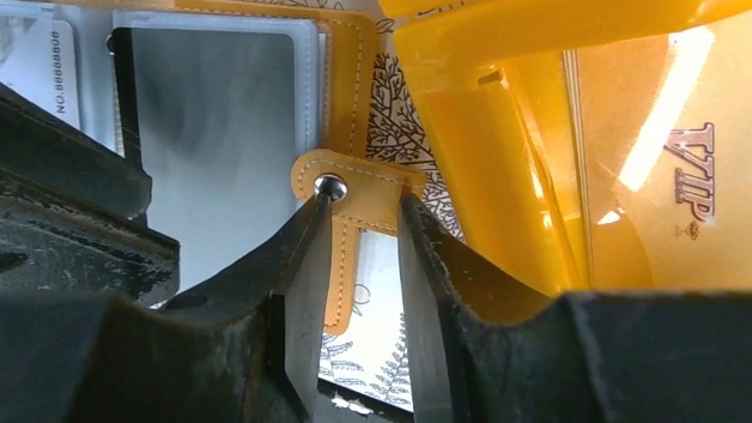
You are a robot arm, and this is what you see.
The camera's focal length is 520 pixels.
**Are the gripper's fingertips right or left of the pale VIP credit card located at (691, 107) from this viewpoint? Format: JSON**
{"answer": "left"}

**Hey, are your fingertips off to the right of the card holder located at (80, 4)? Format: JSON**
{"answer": true}

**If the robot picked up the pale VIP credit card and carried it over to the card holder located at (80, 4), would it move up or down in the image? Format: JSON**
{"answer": "up"}

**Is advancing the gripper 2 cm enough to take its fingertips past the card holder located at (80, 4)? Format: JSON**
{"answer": false}

